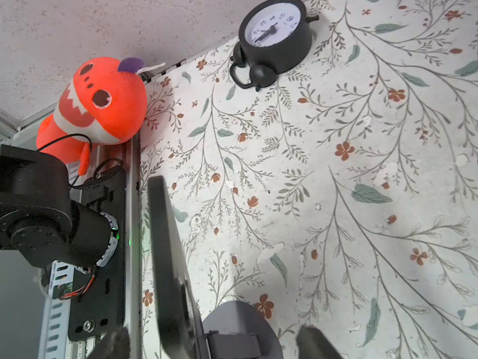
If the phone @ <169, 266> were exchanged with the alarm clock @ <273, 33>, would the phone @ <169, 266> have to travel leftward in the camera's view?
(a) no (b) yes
(a) no
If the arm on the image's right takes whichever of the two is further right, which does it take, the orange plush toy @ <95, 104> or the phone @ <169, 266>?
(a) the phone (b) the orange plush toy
(a) the phone
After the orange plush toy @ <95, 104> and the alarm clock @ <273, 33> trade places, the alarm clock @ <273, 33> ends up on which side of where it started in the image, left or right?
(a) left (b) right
(a) left
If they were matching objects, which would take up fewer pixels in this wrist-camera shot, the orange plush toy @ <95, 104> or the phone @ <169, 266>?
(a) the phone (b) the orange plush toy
(b) the orange plush toy
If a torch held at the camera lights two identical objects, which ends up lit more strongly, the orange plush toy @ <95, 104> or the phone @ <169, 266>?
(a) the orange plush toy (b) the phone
(b) the phone
